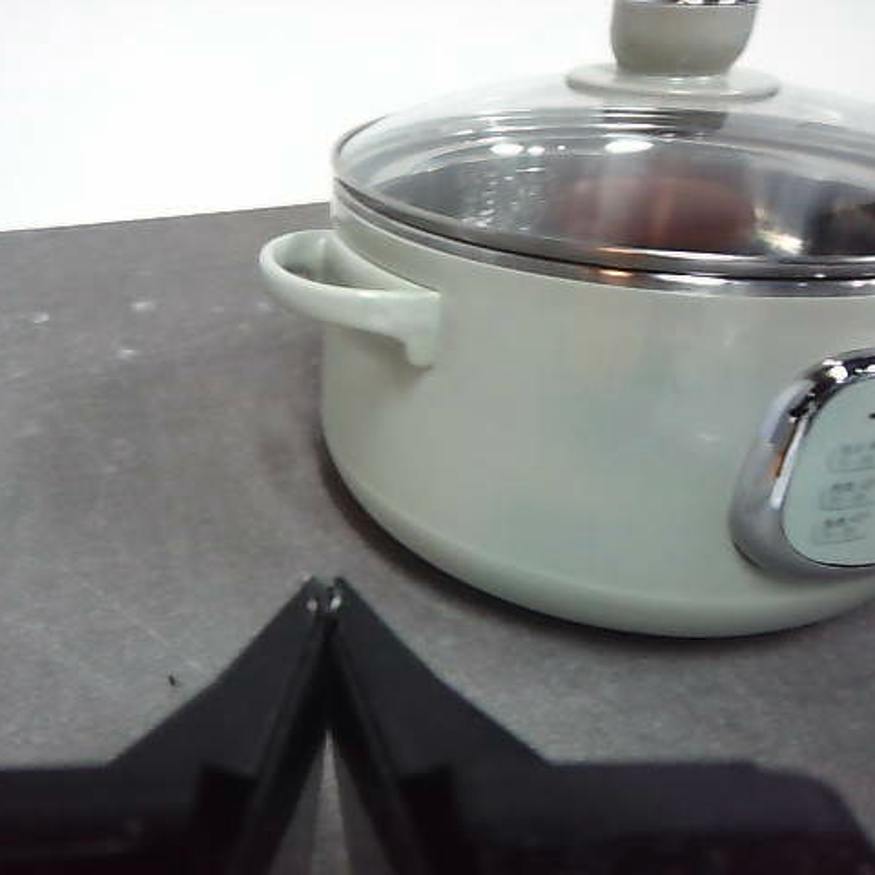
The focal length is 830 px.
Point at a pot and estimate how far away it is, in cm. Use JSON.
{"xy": [597, 287], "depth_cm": 21.5}
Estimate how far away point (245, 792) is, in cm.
7.1
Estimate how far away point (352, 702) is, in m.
0.098
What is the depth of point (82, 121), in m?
0.683
